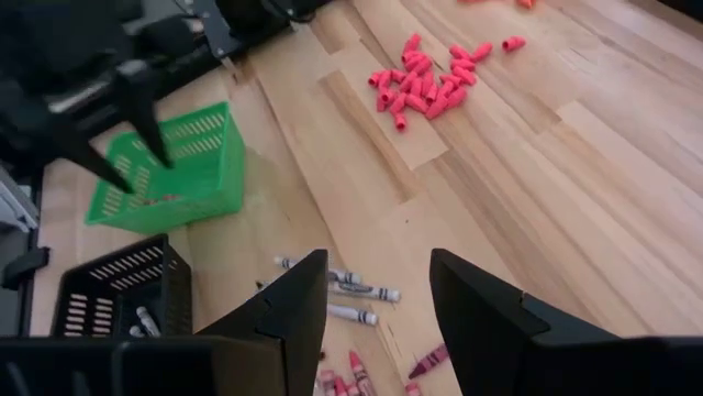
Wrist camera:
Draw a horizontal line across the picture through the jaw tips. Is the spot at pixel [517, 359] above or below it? Below
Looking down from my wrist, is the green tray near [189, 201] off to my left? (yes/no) Yes
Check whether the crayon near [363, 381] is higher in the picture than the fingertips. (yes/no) No
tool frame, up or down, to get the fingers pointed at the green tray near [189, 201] down
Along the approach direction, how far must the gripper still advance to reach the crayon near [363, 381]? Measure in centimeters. 9.8
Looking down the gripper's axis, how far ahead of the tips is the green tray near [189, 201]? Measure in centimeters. 20.9
